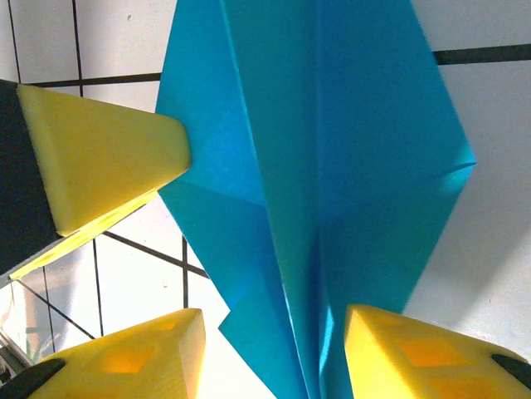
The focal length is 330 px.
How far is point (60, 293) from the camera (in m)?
0.295
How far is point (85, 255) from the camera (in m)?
0.253
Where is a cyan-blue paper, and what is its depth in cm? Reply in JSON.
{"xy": [314, 199], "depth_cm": 10.0}
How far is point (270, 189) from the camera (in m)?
0.088
